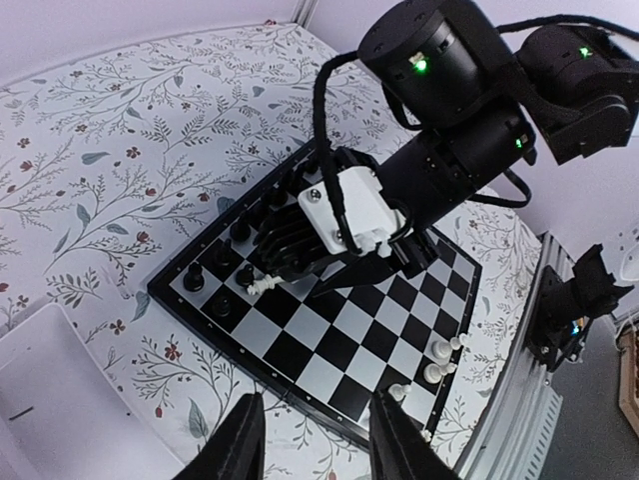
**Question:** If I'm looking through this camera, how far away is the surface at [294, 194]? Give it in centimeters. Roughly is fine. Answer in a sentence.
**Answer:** Seen from the camera, the surface at [294, 194] lies at a depth of 36 centimeters.

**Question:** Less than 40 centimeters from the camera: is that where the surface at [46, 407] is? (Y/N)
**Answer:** Y.

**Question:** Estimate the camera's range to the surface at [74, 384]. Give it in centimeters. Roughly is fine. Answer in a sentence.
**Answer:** Measured from the camera, the surface at [74, 384] is 20 centimeters away.

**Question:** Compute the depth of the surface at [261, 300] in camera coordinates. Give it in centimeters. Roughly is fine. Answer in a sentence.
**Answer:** The range from the camera to the surface at [261, 300] is 28 centimeters.

